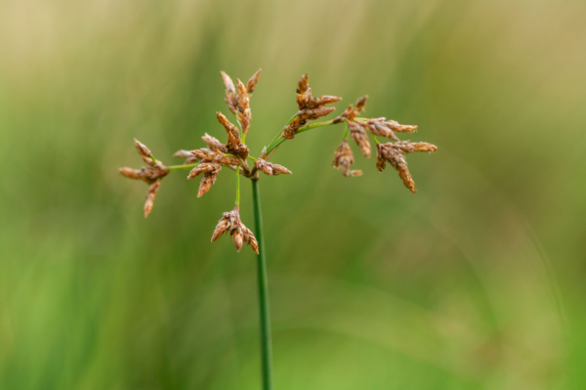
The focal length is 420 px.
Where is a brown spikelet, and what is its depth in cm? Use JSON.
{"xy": [243, 107], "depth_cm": 10.0}
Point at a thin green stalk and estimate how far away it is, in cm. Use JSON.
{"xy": [298, 131], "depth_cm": 9.8}
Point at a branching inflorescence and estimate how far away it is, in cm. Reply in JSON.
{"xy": [261, 163], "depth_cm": 9.4}
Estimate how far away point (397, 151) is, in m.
0.10
